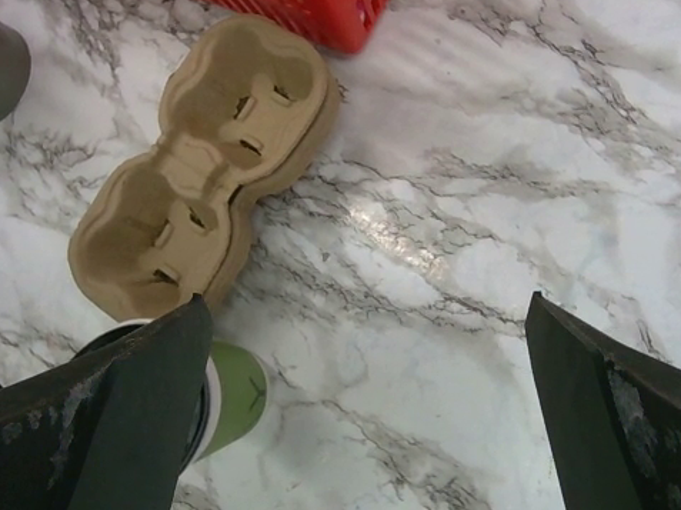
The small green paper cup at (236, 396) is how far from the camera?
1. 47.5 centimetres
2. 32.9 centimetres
2. 32.9 centimetres
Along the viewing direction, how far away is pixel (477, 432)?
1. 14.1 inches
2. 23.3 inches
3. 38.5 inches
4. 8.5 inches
1. 14.1 inches
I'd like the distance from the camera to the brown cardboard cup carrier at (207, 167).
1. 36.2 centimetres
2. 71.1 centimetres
1. 36.2 centimetres
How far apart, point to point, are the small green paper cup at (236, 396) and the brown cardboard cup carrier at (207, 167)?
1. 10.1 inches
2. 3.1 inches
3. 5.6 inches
3. 5.6 inches
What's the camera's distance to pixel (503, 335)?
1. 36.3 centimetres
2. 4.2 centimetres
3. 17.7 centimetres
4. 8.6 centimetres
1. 36.3 centimetres
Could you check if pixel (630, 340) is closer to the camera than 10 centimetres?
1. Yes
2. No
2. No
